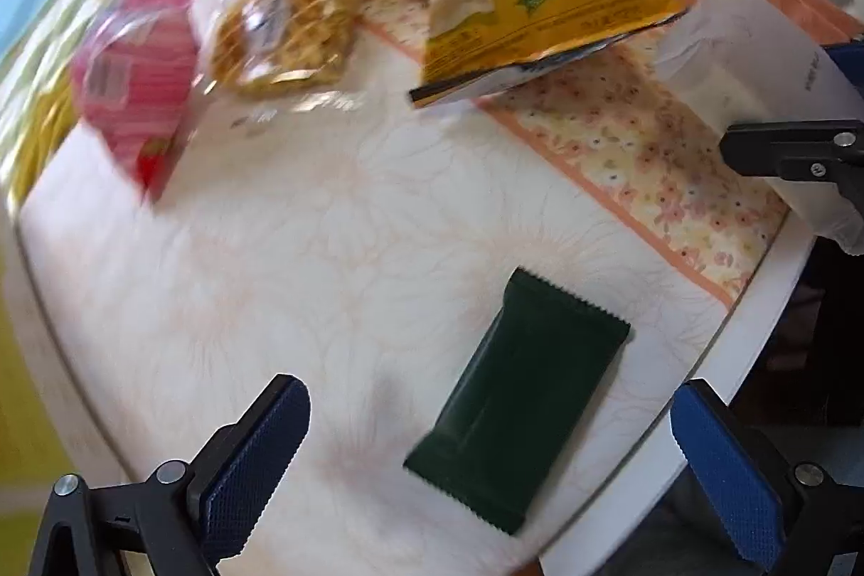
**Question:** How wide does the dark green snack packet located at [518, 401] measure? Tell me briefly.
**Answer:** Maybe 5.1 cm.

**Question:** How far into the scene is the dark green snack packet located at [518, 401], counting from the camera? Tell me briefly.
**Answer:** Depth: 17.2 cm.

